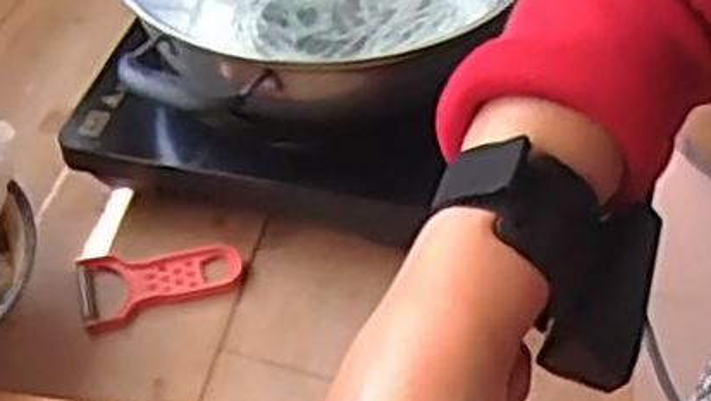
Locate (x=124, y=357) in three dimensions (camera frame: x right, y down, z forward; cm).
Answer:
(-13.5, 9.2, 65.2)

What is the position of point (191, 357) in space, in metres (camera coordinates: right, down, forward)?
(-0.096, 0.092, 0.652)

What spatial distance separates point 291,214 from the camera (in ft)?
2.256

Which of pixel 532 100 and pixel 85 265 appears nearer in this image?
pixel 532 100

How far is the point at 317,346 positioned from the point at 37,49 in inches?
13.61

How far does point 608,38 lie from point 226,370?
1.111ft

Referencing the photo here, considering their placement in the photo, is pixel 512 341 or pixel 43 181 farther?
pixel 43 181

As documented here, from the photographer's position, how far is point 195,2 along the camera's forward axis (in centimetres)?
75.2

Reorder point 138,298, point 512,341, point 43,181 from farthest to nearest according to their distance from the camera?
point 43,181 > point 138,298 > point 512,341

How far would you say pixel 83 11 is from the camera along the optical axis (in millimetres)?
879

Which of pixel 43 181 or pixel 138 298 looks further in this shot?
pixel 43 181

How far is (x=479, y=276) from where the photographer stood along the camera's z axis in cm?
37.3

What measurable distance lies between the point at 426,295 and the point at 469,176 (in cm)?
4.8

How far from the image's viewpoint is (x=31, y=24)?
33.92 inches

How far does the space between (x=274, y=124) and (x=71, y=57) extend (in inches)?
9.11

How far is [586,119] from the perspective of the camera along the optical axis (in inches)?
15.35

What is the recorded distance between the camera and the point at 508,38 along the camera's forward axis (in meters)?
0.404

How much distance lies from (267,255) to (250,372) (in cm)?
8.7

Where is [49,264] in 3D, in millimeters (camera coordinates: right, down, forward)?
(-195, 41, 707)

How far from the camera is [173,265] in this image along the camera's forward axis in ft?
2.269

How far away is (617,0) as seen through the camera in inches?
15.57

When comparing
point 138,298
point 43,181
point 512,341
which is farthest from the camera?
point 43,181

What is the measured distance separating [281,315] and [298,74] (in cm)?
14.8
